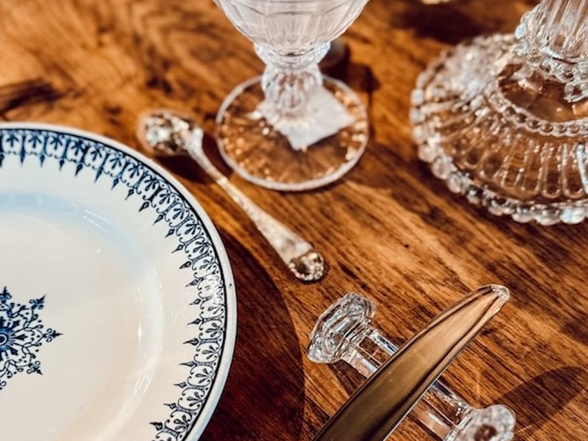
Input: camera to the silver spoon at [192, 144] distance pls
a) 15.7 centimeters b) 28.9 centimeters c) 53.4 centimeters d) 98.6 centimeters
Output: c
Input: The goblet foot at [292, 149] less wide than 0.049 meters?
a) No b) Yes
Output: a
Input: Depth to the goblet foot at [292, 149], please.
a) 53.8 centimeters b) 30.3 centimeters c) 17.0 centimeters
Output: a
